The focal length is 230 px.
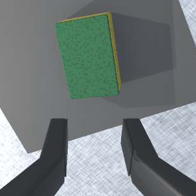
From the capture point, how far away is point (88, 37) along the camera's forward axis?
10.22 inches

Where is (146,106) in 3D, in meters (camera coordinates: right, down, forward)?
(0.066, 0.011, 0.325)

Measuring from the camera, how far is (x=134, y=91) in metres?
0.319

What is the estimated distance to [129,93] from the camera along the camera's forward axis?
12.65 inches

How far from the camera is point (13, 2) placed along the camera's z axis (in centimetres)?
29.4

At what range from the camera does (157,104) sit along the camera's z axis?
0.321m

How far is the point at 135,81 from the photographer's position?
31.3 centimetres

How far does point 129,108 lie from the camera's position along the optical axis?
0.331 m

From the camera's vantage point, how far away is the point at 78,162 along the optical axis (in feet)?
1.263

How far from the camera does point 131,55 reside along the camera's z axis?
29.9cm
